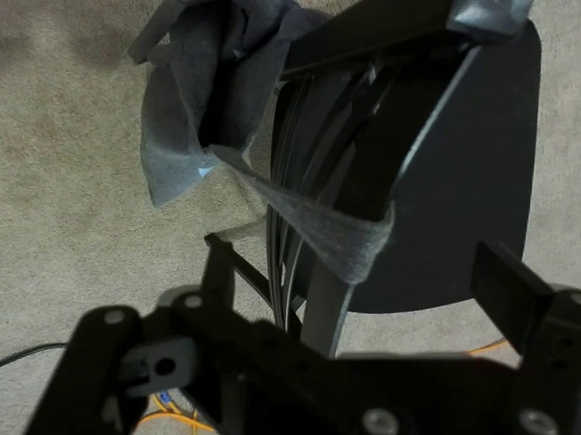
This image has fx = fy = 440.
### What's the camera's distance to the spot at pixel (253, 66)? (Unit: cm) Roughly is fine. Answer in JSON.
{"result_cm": 43}

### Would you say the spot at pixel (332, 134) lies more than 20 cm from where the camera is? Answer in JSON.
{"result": true}

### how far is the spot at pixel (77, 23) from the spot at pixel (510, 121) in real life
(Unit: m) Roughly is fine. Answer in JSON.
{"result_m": 0.81}

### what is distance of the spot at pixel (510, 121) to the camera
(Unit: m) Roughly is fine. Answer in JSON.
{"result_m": 0.68}

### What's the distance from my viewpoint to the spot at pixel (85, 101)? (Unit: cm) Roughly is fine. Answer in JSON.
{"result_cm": 90}

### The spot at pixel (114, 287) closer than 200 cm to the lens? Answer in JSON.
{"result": true}

